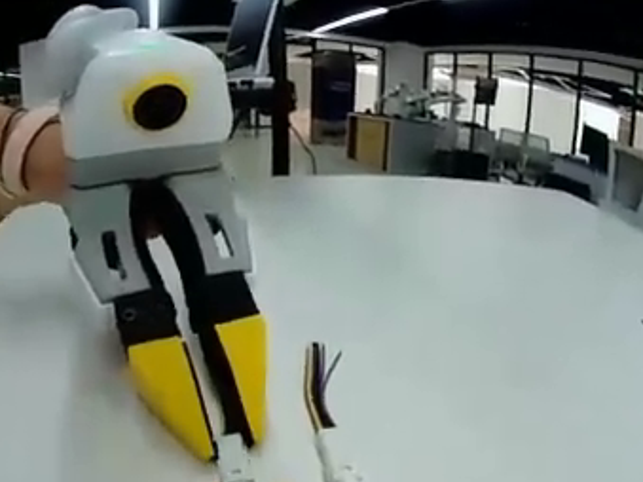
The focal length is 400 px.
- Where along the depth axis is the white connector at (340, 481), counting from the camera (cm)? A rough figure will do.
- 12 cm from the camera.
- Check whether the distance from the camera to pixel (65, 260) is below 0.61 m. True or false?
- true
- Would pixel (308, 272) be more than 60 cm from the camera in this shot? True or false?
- false
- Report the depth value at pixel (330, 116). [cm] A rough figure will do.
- About 595 cm from the camera.
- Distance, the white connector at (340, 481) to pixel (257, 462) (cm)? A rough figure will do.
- ~4 cm
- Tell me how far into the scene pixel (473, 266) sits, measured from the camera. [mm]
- Estimated at 347 mm.
